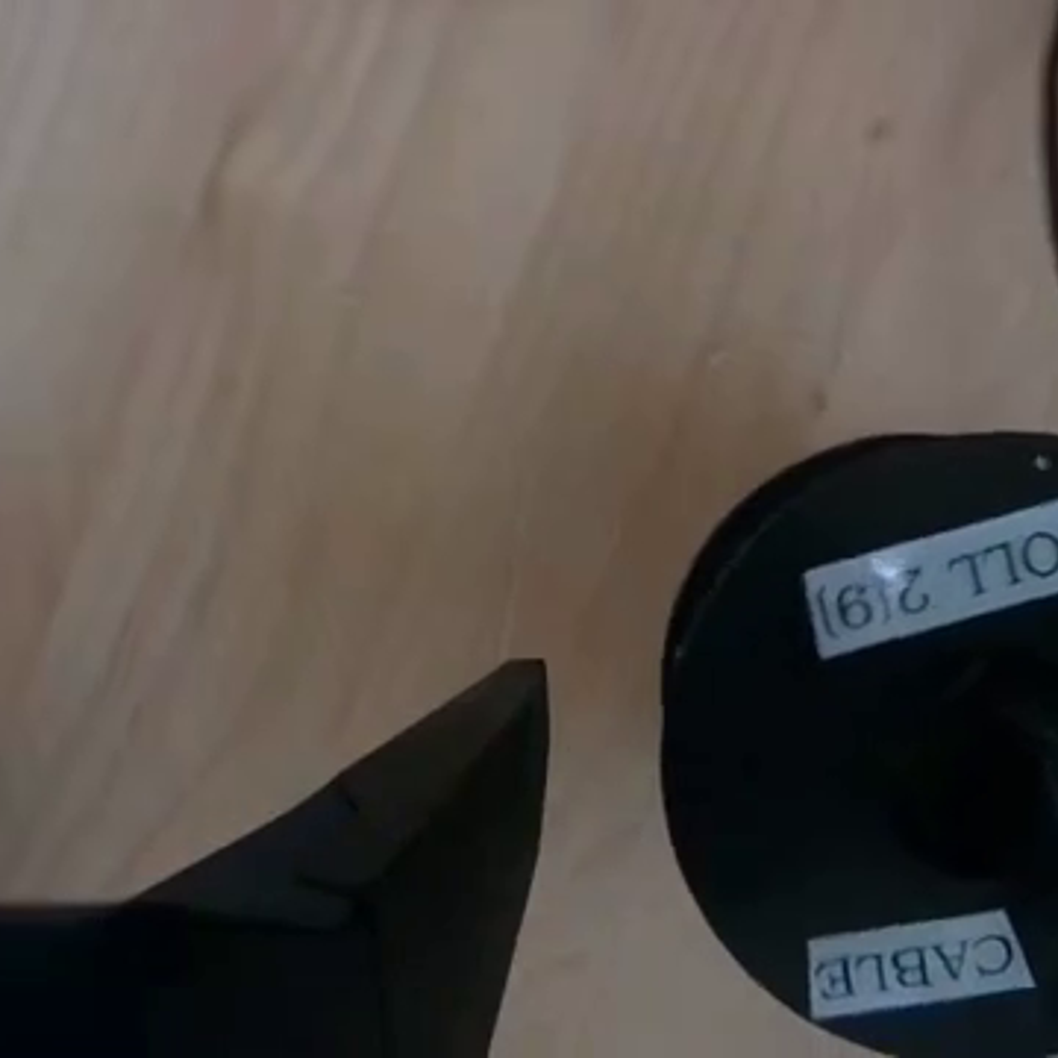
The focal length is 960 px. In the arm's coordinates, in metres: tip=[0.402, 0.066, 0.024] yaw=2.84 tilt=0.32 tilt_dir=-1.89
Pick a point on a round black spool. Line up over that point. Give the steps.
Round black spool: at (988, 721)
Spot straight below the gripper: (759, 704)
Error right in the picture ≈ 0.022 m
Error up in the picture ≈ 0.001 m
Picture right, in the arm's axes = (cos(yaw), sin(yaw)) = (cos(2.84), sin(2.84)) = (-0.955, 0.297)
Picture up, in the arm's axes = (-sin(yaw), cos(yaw)) = (-0.297, -0.955)
Move = error right × picture right + error up × picture up = 0.022 × (-0.955, 0.297) + 0.001 × (-0.297, -0.955) = (-0.021, 0.006) m
New position = tip + move = (0.402, 0.066) + (-0.021, 0.006) = (0.381, 0.072) m
Distance to move = √((-0.021)² + 0.006²) = 0.022 m
Lined up before the move (within 0.02 m)? 0.022 ≥ 0.02, so no
